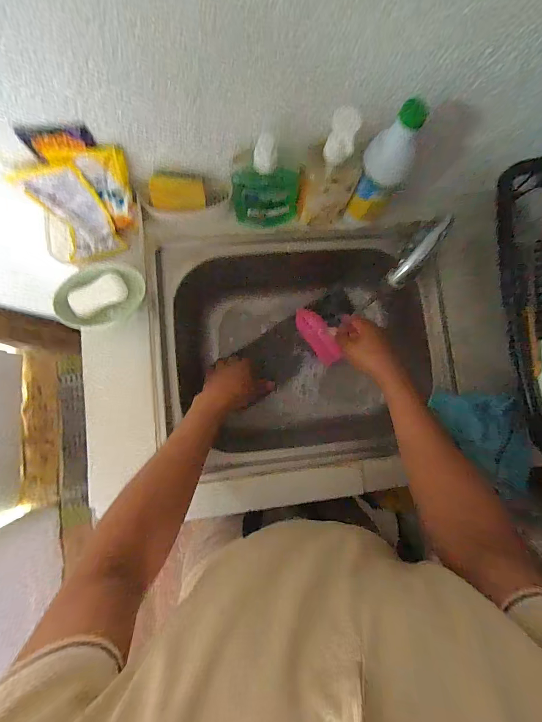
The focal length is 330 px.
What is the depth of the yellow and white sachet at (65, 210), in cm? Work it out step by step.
Opposite edges: (34, 164), (95, 260)
Physical size ≈ 16.2 cm
Size in the image = √((95 - 34)² + (260 - 164)²) = 114 px
Distance from the camera = focal length × physical size / size in the image = 330 × 16.2 / 114 = 46.9 cm
